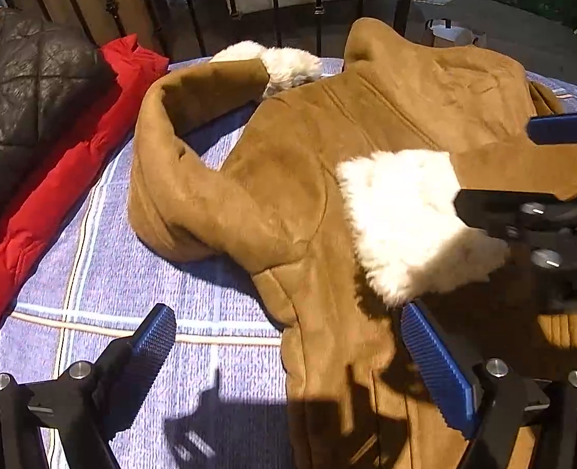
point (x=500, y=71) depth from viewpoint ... 272 millimeters
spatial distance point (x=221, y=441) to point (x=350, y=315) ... 136 millimeters
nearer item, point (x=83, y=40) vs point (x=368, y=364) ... point (x=368, y=364)
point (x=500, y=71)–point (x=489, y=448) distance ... 382 millimeters
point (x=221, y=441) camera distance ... 198 millimeters
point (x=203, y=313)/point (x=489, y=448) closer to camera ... point (x=489, y=448)
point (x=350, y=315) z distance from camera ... 212 millimeters
